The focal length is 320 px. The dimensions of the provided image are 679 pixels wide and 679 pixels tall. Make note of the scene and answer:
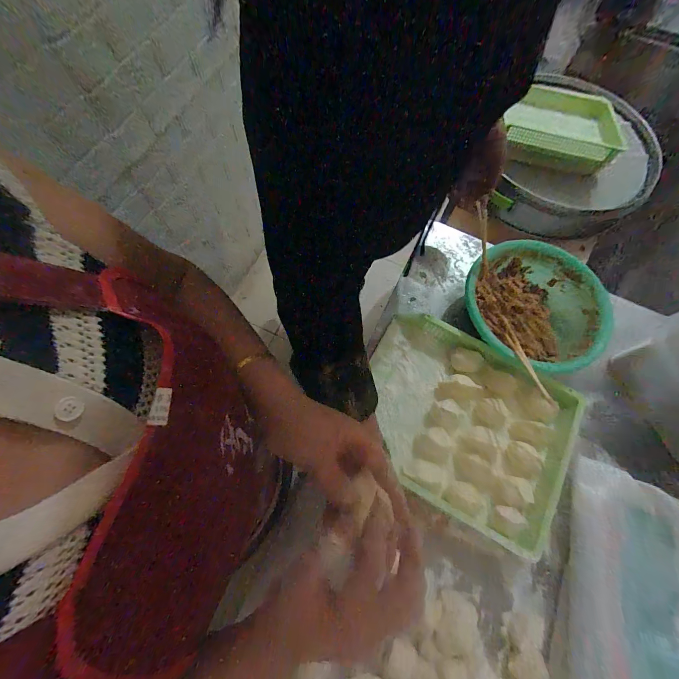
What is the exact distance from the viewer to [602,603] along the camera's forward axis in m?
0.458

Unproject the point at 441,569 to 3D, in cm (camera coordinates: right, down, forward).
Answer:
(15.5, 34.9, 48.1)

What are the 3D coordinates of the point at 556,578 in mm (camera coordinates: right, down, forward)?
(329, 362, 481)

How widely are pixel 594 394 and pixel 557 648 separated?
1.362ft

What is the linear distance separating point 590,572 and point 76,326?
0.695 metres

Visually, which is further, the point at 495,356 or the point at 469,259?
the point at 469,259

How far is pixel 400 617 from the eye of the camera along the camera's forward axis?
44.1 centimetres

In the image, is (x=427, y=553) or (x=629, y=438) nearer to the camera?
(x=427, y=553)

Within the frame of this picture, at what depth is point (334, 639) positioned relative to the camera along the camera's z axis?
0.441 m

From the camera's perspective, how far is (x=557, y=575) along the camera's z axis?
482mm

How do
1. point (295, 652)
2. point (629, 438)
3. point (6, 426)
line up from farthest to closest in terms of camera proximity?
point (629, 438), point (295, 652), point (6, 426)

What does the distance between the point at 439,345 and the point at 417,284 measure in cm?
14.5

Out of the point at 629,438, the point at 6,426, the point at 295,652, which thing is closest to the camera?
the point at 6,426

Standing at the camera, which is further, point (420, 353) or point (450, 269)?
point (450, 269)

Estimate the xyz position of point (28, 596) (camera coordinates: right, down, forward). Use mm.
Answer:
(-143, 118, 146)

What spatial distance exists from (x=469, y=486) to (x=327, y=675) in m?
0.319

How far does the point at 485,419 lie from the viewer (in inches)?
20.80

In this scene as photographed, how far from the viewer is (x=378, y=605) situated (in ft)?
1.474

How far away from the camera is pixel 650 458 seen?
0.562 meters

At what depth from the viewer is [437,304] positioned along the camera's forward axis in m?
0.630

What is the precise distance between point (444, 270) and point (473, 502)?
42.9cm

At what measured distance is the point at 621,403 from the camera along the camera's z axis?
1.930 feet

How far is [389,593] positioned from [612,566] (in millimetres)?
330
